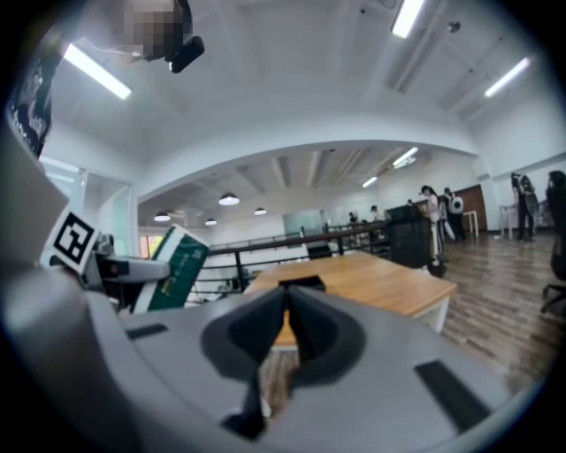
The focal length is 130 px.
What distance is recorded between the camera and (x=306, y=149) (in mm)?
1677

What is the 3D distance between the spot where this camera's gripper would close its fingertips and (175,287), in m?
0.180

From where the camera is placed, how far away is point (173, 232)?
0.170m

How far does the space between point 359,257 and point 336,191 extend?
19.819ft

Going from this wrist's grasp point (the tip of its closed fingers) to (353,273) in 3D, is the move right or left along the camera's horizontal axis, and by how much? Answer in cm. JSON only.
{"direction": "right", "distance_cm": 42.6}

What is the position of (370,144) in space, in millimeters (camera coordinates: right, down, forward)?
(1223, -1146, 1593)

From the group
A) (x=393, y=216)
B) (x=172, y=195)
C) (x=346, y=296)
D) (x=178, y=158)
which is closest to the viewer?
(x=346, y=296)

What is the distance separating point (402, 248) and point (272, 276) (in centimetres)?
136.9

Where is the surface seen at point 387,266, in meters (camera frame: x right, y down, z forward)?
(0.659, 0.288, 0.729)

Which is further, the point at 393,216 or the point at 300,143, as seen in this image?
the point at 300,143

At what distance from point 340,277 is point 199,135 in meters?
2.695

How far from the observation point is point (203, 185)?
15.403 feet

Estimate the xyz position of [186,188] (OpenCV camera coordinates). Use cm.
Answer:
(-433.4, -146.0, 481.0)

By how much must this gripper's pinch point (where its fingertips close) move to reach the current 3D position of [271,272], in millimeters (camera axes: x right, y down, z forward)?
(-129, 367, 965)

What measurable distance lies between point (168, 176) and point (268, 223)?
513.6cm

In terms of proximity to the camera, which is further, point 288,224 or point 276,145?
point 288,224

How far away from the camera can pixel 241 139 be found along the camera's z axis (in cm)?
164.3

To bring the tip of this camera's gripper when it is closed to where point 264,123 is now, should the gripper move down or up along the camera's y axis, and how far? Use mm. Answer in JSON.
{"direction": "up", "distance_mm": 1488}

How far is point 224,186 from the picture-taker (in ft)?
18.036

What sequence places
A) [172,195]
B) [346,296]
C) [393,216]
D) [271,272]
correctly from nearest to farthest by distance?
1. [346,296]
2. [271,272]
3. [393,216]
4. [172,195]

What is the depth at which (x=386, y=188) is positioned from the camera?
5203 mm

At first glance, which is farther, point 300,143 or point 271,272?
point 300,143

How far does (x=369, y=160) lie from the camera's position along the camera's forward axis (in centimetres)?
461.5

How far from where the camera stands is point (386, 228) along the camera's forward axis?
1.329 meters

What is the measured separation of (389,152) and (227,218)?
795.8cm

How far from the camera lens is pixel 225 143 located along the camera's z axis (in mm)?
1661

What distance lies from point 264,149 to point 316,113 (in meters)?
0.966
